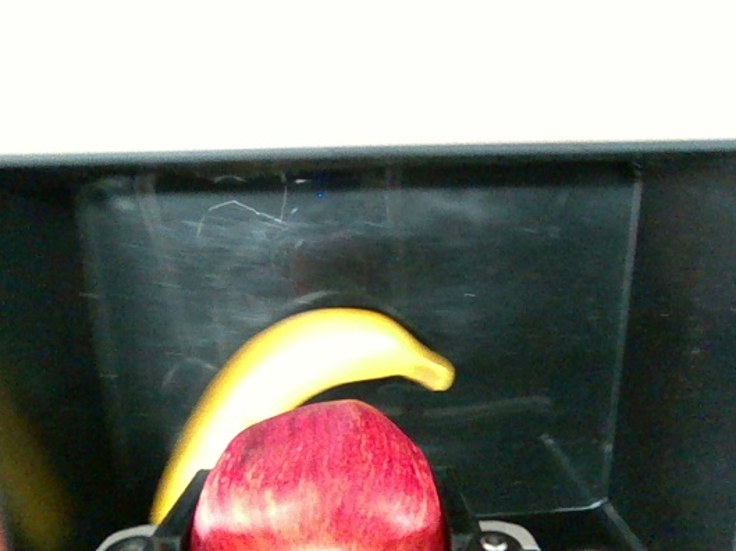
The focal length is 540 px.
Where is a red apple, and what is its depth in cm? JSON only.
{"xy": [319, 505], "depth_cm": 12.0}
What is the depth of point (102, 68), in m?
0.267
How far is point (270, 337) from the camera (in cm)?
28.6
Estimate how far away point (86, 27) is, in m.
0.262
